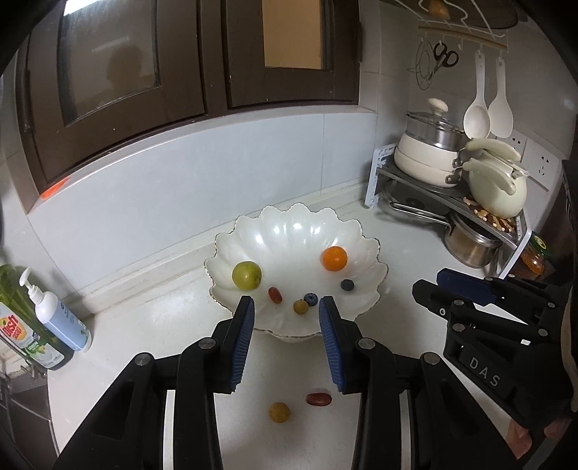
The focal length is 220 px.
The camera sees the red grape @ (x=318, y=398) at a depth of 22.6 centimetres.
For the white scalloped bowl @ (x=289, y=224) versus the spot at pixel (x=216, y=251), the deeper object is the white scalloped bowl @ (x=289, y=224).
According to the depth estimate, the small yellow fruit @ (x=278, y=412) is 20.8 centimetres from the camera.
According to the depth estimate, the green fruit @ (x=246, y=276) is 33.9 centimetres from the camera.
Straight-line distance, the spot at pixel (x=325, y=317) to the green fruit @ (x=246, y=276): 25.2 centimetres.
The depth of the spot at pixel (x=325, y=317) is 10.1 centimetres.
